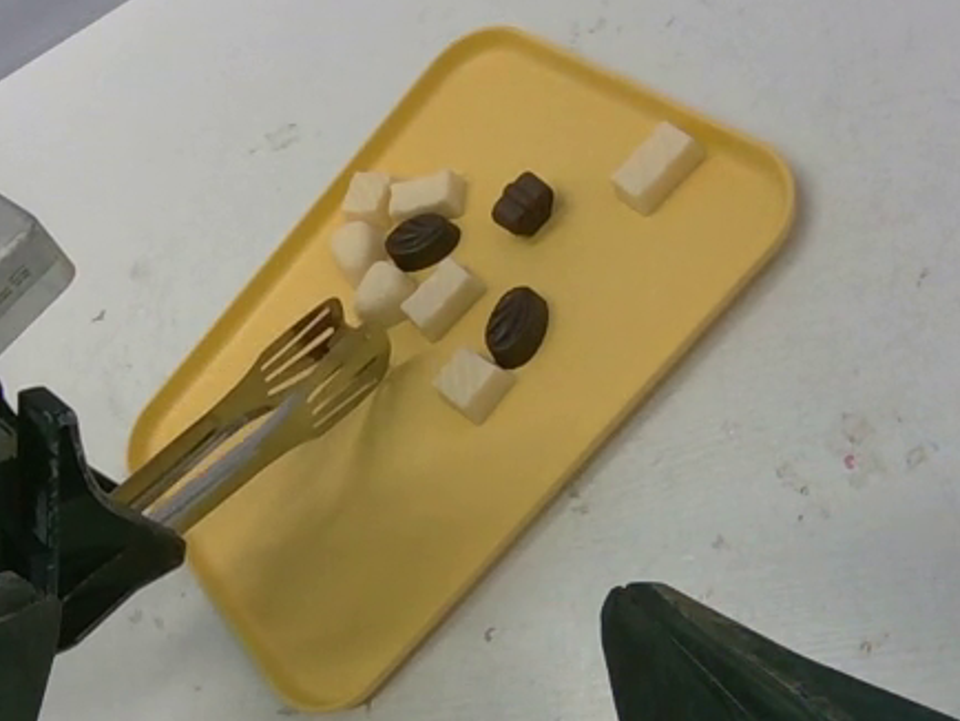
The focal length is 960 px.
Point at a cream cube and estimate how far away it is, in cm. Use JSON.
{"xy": [664, 158], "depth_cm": 40.1}
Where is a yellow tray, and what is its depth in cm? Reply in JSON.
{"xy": [346, 549], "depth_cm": 44.2}
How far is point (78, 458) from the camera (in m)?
0.315
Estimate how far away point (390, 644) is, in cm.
41.3
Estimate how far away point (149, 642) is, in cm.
49.2
